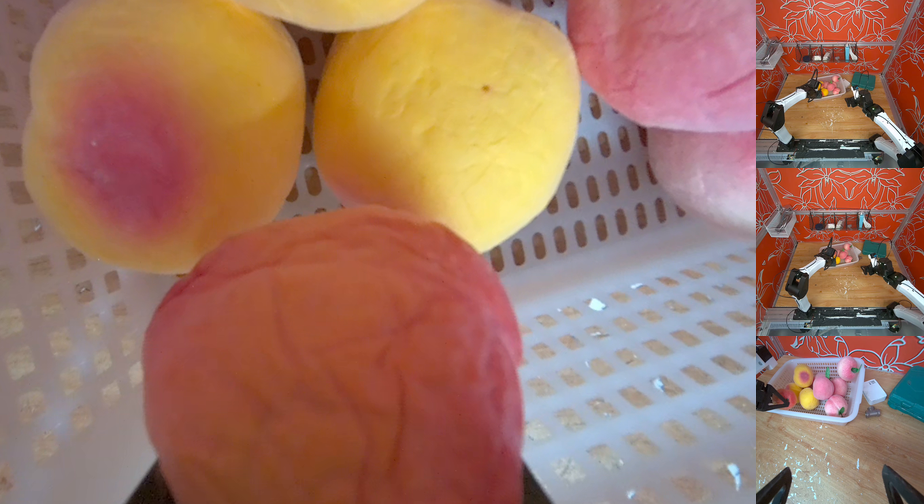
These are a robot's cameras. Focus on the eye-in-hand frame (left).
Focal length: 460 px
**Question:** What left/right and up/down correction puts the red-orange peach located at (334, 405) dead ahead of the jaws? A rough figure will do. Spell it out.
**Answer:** Right zero centimetres / up three centimetres

